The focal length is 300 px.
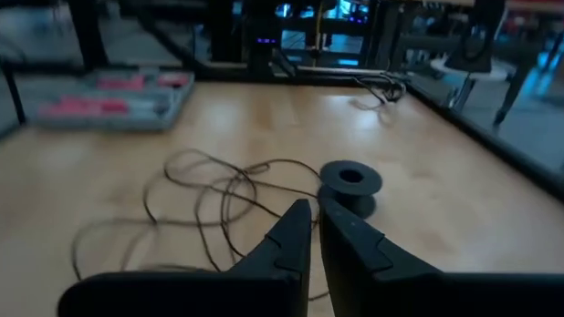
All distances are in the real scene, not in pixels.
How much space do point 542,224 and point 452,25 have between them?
10.290ft

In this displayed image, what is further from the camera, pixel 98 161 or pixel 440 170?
pixel 440 170

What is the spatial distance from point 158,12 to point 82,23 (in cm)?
44.9

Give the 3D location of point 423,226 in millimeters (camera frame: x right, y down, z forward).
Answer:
(148, 71, 306)

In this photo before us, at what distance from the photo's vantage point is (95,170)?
1.150 feet

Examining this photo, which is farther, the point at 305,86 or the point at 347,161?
the point at 305,86

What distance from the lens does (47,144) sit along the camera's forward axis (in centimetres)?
39.6

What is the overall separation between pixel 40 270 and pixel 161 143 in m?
0.214

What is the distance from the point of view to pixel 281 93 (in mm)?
642

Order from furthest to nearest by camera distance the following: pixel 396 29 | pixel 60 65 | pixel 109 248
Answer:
pixel 396 29 > pixel 60 65 > pixel 109 248

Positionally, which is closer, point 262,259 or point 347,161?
point 262,259

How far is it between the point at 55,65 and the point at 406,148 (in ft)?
2.400

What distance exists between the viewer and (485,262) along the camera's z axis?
0.882 feet

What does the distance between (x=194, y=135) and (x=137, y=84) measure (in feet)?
0.667

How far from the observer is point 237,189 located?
0.340 m

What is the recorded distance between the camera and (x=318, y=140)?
459 millimetres

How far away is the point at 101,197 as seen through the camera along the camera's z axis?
1.022ft

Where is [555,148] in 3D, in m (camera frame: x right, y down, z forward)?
(2.274, -0.080, 2.412)

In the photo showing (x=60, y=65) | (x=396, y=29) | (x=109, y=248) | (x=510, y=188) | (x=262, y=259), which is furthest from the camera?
(x=396, y=29)

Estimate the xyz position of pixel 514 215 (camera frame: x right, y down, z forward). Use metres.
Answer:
(0.267, 0.066, 0.333)

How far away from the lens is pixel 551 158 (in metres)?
2.279

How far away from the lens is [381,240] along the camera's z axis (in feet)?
0.235

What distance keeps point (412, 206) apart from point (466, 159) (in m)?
0.180
